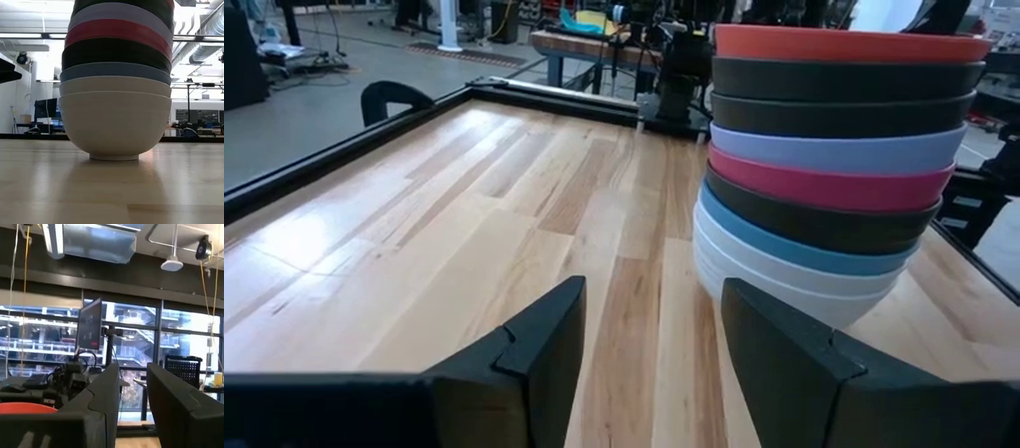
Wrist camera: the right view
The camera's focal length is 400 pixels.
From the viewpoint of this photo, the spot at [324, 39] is 4.17 m away.
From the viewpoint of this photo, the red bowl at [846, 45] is 0.18 m away.
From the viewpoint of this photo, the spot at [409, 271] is 0.31 m away.
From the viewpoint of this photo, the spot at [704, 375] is 0.27 m away.
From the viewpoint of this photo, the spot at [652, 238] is 0.41 m away.
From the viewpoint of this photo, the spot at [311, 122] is 2.63 m away.
